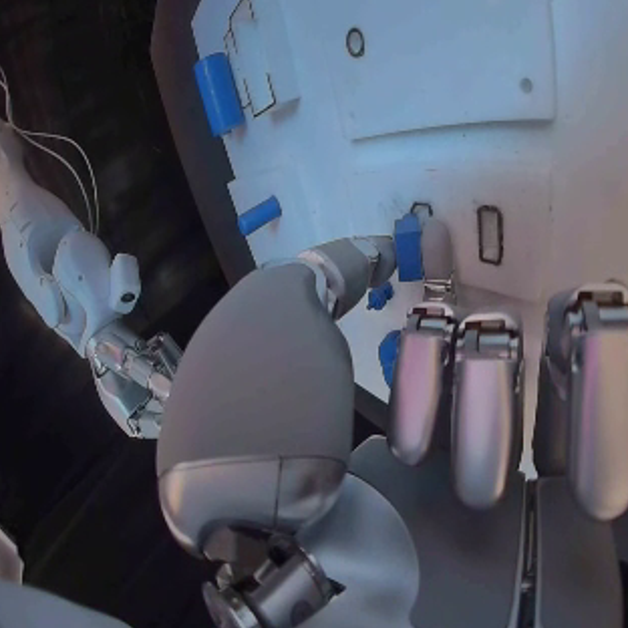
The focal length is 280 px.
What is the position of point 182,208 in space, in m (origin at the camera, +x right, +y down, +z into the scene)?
(-0.496, -0.294, 0.935)

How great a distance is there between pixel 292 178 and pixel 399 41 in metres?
0.124

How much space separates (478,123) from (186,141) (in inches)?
17.81

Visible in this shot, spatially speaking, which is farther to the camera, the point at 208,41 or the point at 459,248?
the point at 208,41

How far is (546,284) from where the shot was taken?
9.0 centimetres

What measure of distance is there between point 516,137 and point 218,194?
1.222 ft

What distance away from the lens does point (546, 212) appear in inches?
2.99

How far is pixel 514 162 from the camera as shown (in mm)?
79

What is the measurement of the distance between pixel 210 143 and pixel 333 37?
261 mm

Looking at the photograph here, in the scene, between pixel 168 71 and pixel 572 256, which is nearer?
pixel 572 256

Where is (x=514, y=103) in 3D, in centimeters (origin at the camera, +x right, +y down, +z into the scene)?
(6.7, -5.9, 6.5)

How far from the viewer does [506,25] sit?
0.053m

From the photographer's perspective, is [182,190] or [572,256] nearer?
[572,256]

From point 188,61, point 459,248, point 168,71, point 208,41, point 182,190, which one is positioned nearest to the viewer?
point 459,248

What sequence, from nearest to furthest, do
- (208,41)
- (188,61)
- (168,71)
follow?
(208,41)
(188,61)
(168,71)

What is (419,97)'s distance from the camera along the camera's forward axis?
93mm

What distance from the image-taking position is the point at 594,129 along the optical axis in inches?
1.93

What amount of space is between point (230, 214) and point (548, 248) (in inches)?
14.32

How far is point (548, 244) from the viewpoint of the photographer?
8.2 cm

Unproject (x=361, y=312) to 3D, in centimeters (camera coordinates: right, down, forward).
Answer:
(3.9, -0.1, 22.5)

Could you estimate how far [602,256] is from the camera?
0.210 ft

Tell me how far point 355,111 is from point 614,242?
0.426ft

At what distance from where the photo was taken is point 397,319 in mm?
190
